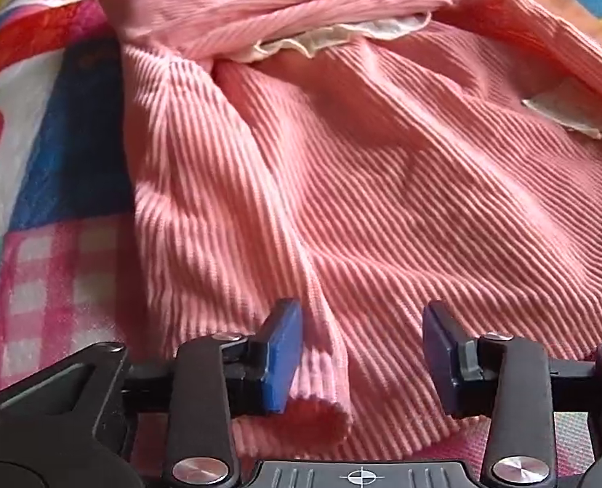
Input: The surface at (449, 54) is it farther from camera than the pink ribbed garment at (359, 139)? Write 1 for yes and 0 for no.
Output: 1
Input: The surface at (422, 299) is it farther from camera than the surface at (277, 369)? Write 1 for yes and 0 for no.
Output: 1
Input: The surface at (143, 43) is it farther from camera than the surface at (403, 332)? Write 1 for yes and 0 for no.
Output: 1
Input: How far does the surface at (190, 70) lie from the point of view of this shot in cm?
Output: 25.1
